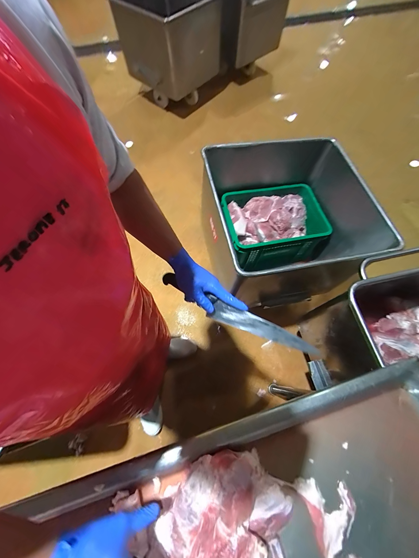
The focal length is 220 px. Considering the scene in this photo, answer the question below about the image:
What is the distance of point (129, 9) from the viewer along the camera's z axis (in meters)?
1.521

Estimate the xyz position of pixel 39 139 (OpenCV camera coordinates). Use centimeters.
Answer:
(-11.0, -9.0, 14.4)

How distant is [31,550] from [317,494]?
44.3cm

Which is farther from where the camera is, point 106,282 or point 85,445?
point 85,445

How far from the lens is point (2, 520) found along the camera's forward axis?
0.282 metres

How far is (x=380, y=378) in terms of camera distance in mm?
469

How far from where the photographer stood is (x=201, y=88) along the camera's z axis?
6.474ft

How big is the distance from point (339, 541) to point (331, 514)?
0.036 meters

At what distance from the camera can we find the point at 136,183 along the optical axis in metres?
0.419

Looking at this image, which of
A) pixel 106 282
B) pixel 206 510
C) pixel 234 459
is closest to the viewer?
pixel 106 282

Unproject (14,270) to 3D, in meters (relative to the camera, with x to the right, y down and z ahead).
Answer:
(-0.130, -0.006, 0.150)

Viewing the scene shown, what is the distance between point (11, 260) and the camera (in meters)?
0.146

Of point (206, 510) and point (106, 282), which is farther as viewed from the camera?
point (206, 510)

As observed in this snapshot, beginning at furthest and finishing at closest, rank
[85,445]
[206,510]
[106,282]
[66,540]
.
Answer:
1. [85,445]
2. [206,510]
3. [66,540]
4. [106,282]

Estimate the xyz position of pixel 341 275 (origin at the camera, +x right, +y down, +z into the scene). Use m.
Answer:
(0.626, -0.015, 1.058)

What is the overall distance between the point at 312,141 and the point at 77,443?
1829mm

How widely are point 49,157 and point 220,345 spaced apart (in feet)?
4.195

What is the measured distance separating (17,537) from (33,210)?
0.401 metres

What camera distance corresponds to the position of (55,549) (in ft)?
0.908

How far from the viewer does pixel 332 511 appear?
40.0cm

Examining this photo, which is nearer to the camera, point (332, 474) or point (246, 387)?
point (332, 474)

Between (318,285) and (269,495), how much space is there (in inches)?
38.44

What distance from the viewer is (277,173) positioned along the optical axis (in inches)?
51.33
